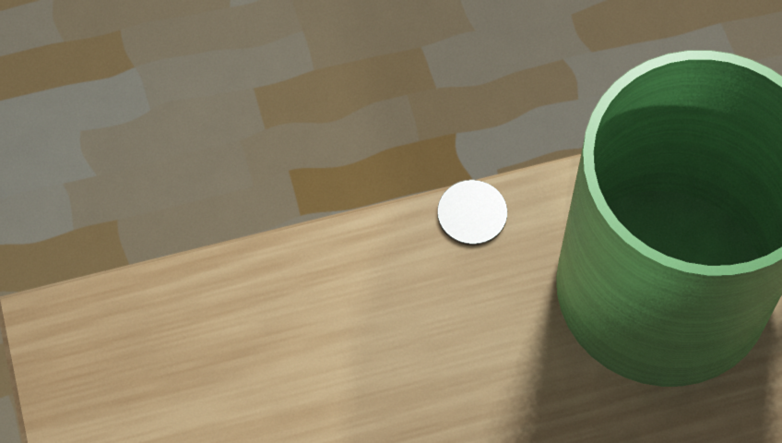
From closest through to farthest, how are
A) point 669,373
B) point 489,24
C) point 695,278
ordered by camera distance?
point 695,278 → point 669,373 → point 489,24

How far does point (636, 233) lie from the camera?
61.4 centimetres

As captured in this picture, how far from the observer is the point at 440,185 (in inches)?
63.23

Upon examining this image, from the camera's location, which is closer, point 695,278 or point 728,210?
point 695,278

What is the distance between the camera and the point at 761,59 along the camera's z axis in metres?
1.66

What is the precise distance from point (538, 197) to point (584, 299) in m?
0.06

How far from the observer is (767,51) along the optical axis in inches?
65.42

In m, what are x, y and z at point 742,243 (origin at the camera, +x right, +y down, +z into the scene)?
(0.121, 0.007, 0.612)

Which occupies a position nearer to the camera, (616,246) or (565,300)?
(616,246)

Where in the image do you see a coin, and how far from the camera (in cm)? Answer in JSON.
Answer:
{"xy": [472, 212], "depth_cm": 62.0}

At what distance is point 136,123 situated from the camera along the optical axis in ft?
5.36

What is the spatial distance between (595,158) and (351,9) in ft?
3.74

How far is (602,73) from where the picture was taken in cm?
165.3

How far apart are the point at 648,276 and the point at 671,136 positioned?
0.08 meters

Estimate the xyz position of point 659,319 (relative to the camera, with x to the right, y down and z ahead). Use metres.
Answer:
(0.082, 0.030, 0.544)

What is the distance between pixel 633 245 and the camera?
0.51m

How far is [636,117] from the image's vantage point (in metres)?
0.56

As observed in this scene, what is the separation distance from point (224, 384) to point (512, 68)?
1.09 m
